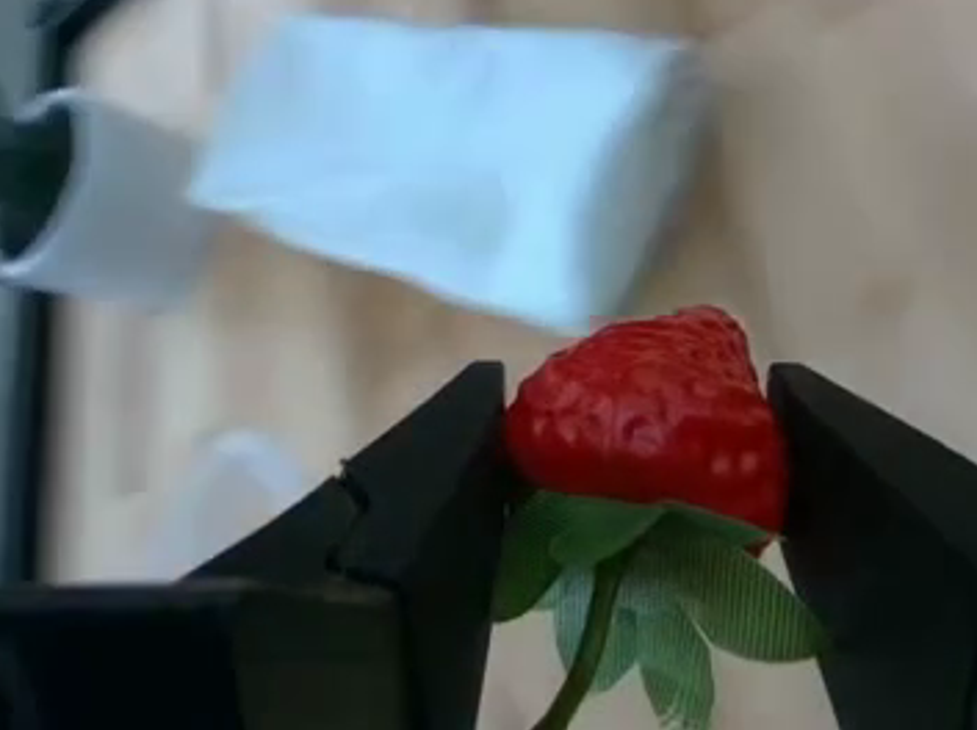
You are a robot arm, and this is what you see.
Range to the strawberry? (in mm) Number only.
90

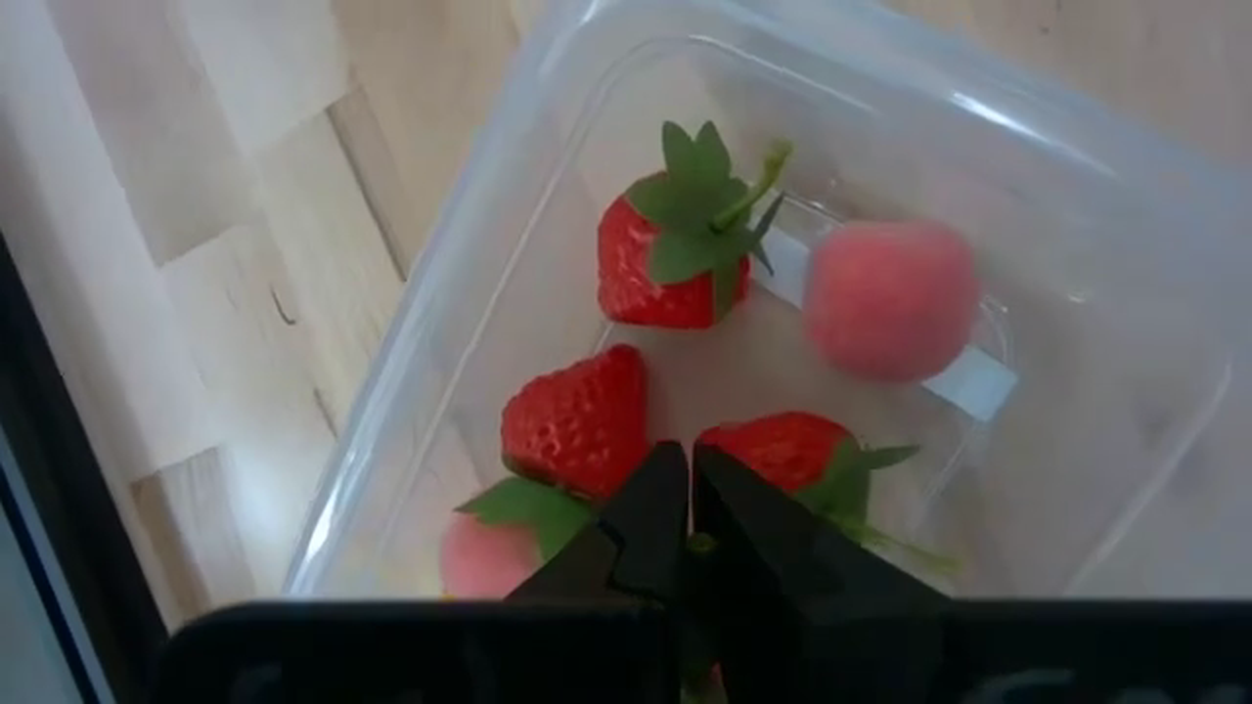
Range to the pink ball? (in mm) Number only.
109

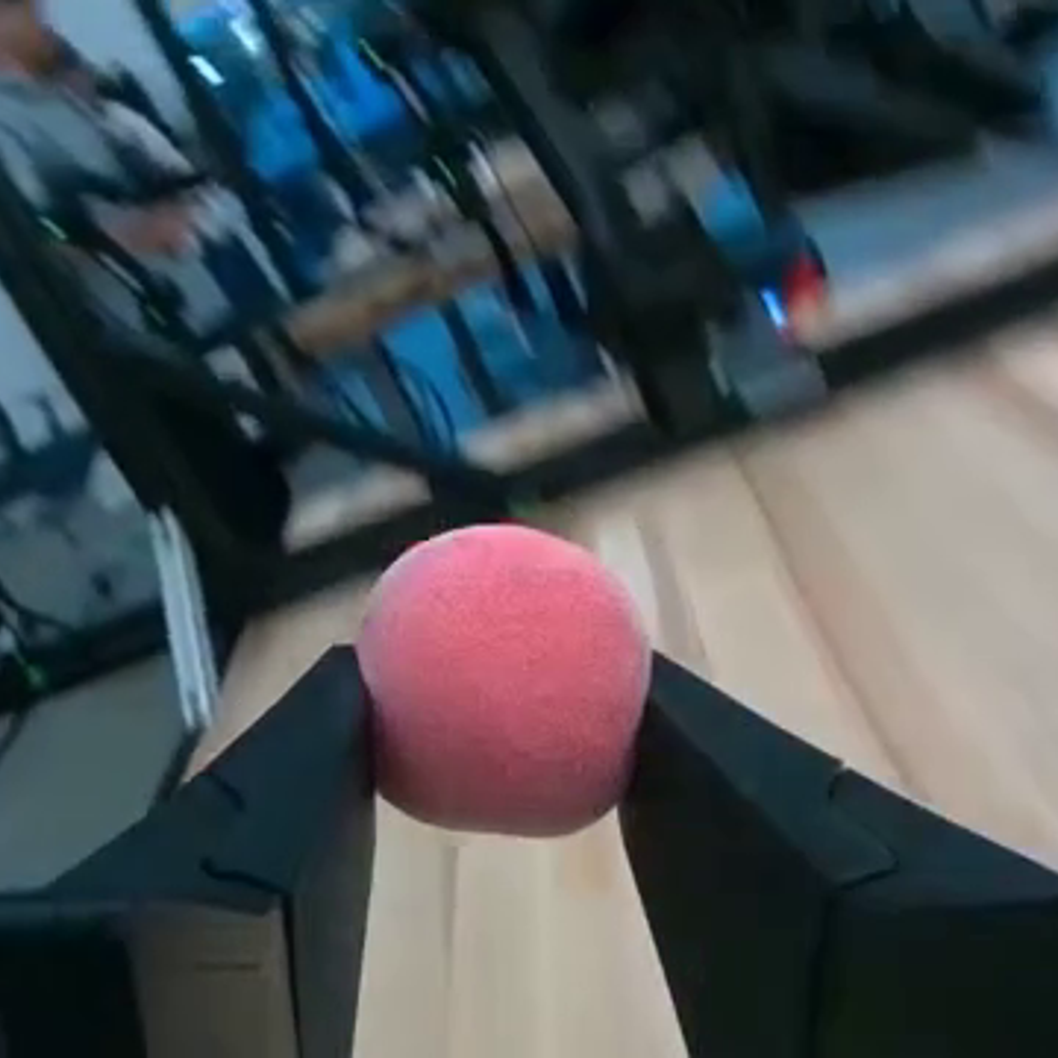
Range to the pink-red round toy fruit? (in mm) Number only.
89

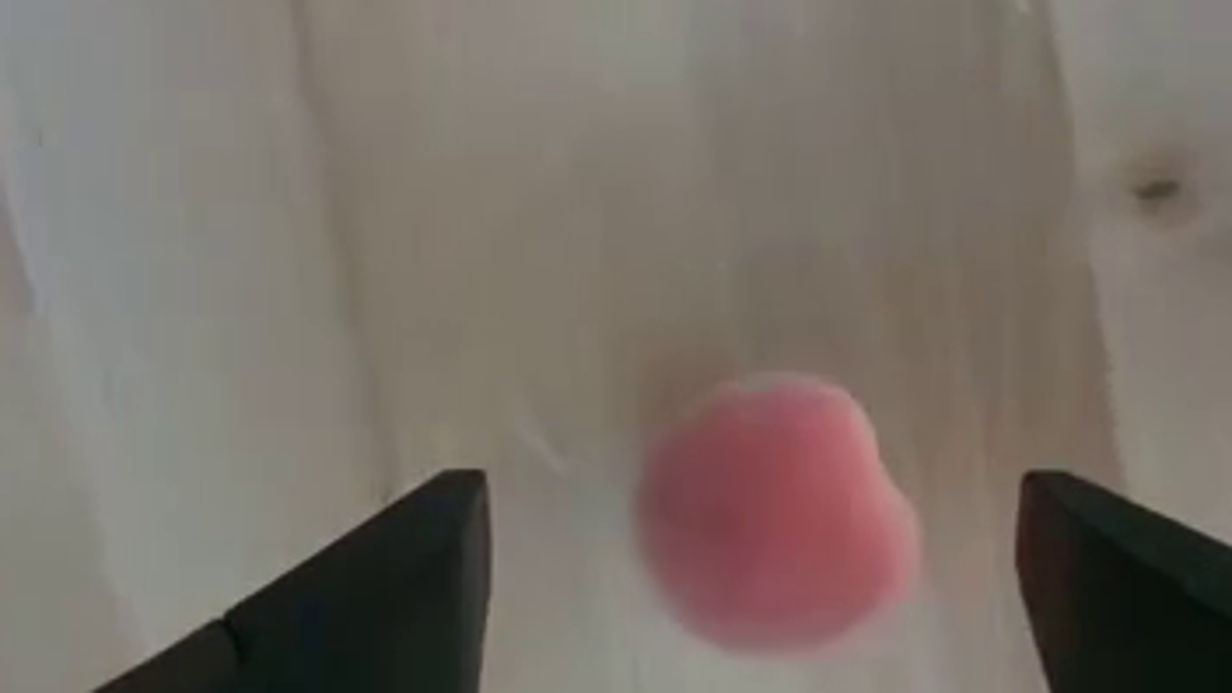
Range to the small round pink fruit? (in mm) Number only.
133

